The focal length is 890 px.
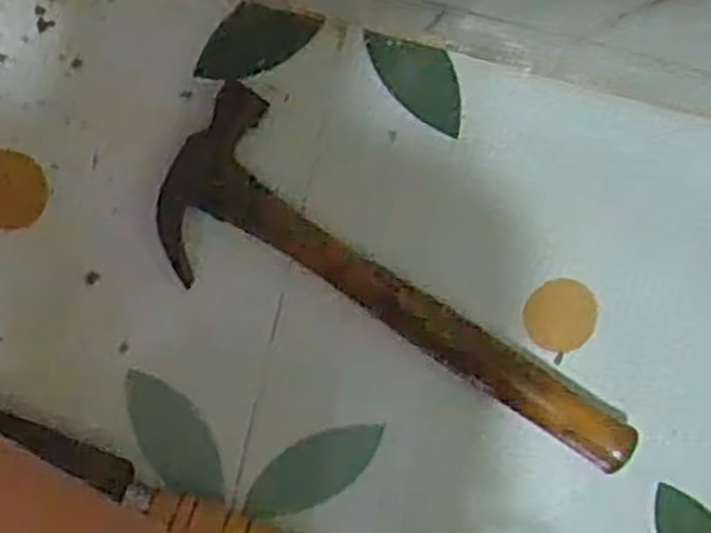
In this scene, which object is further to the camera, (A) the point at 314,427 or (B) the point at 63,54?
(A) the point at 314,427

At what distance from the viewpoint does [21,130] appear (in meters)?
0.455

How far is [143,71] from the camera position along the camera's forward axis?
0.452 m

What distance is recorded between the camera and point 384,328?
0.480 m

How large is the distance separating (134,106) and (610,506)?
340 millimetres

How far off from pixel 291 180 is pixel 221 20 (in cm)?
8.9

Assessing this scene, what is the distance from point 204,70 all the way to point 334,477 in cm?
23.0

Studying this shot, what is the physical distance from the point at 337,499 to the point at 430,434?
6.3 centimetres

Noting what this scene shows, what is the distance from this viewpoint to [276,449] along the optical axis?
49.3 centimetres

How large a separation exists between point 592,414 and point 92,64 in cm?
32.0

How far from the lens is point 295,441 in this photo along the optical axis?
1.620 feet

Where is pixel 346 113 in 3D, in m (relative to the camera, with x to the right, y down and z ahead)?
(-0.005, -0.080, 0.461)

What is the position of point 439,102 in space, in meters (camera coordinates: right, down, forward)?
(0.044, -0.085, 0.462)

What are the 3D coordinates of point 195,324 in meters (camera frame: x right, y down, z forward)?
(-0.085, 0.031, 0.477)

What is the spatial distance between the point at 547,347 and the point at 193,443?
0.656 feet

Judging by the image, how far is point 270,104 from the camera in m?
0.454

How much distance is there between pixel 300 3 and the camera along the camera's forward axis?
17.74 inches

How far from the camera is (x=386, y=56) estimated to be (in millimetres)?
457

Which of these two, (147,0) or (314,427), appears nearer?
(147,0)

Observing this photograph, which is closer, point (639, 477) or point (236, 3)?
point (236, 3)

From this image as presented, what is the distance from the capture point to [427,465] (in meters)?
0.493
